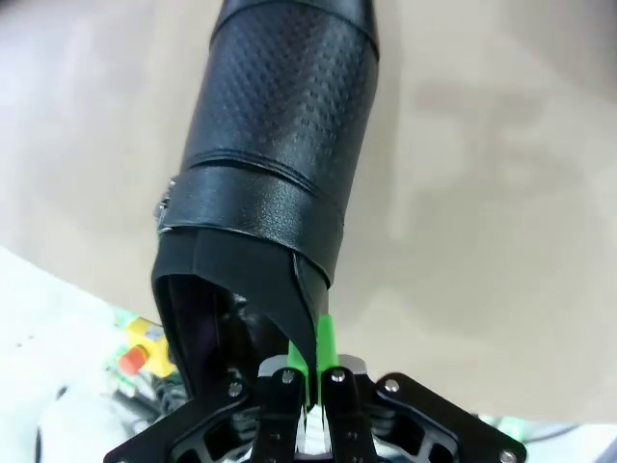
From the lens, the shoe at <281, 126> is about 11.3 cm away.
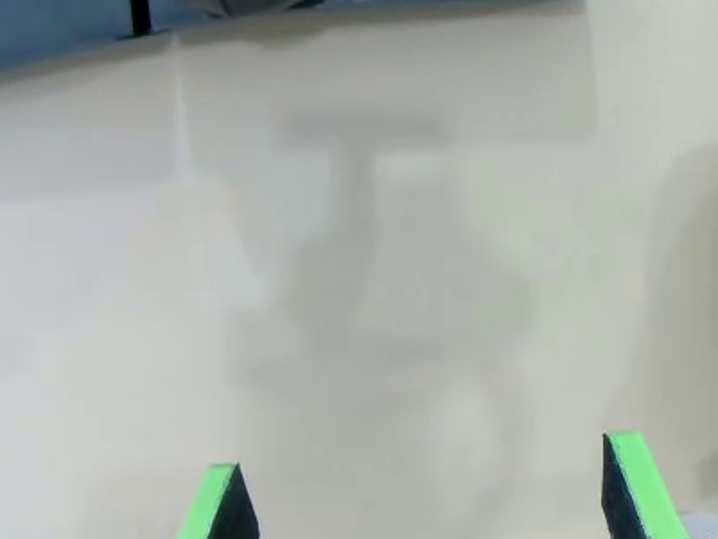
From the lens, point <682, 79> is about 32.6 cm away.
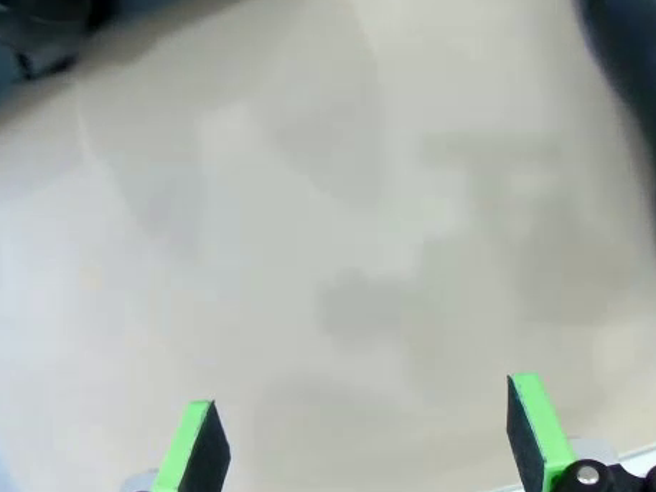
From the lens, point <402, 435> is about 34.6 cm away.
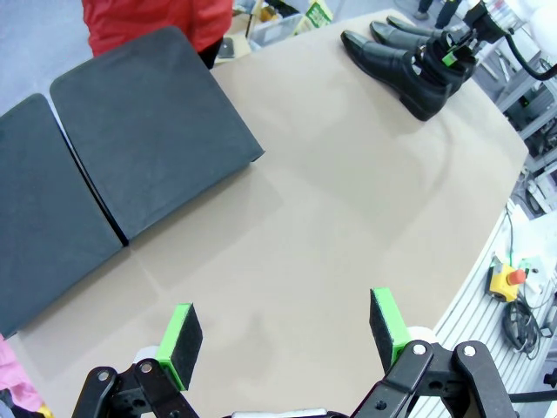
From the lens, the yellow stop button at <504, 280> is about 63.1 cm away.
